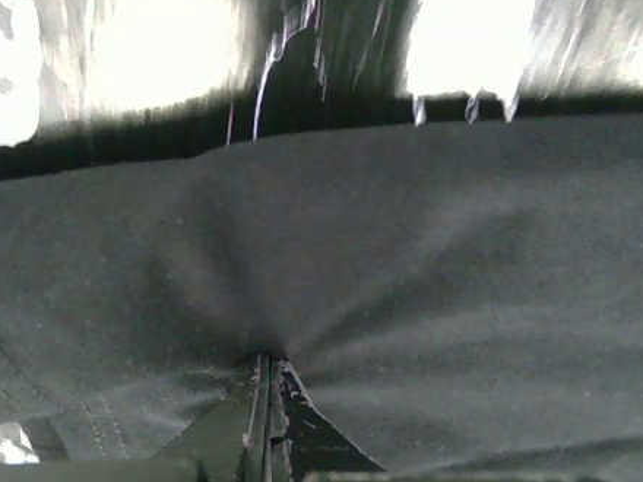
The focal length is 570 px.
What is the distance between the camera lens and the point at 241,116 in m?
0.108

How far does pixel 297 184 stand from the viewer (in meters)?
0.116

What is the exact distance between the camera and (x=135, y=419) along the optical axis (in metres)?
0.161

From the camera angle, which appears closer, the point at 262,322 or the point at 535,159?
the point at 535,159

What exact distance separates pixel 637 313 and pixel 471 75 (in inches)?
2.72

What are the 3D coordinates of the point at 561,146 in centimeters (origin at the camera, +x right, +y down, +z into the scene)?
(4.5, -1.7, 11.2)

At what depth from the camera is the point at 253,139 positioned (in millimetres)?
108

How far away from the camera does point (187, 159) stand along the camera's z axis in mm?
112

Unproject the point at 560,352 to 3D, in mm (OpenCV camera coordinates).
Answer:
(57, 27, 139)

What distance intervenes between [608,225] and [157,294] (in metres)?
0.098

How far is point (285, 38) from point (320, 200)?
3.3cm

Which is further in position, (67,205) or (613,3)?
(67,205)

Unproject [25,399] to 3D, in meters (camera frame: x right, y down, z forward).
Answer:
(-0.077, 0.041, 0.139)

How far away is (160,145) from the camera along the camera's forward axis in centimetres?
11.1

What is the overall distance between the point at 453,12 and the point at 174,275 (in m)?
0.077

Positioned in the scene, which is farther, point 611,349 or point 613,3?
point 611,349

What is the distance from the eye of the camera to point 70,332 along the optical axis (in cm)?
13.1

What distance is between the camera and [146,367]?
0.137 metres

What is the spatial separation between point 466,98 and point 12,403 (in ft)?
0.427

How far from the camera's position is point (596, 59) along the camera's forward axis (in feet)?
0.334
